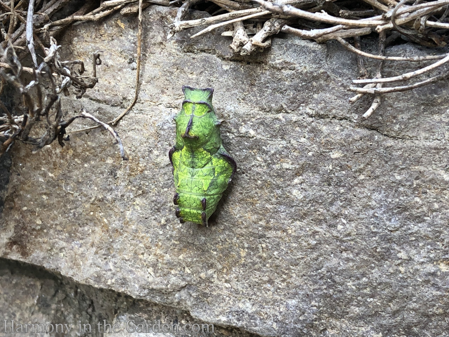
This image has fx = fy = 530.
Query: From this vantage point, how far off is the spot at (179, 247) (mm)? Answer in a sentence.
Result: The picture puts the spot at (179, 247) at a depth of 124 mm.
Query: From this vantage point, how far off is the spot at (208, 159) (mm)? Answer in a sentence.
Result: The picture puts the spot at (208, 159) at a depth of 114 mm.
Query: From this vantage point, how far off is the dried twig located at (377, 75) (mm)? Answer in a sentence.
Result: The picture puts the dried twig located at (377, 75) at a depth of 109 mm.
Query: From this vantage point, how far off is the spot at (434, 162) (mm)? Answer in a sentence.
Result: The picture puts the spot at (434, 162) at a depth of 110 mm.
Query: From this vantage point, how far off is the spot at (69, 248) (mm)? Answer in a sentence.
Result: The picture puts the spot at (69, 248) at a depth of 131 mm.
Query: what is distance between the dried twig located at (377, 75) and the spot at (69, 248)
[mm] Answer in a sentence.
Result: Taking depth into account, the dried twig located at (377, 75) and the spot at (69, 248) are 82 mm apart.
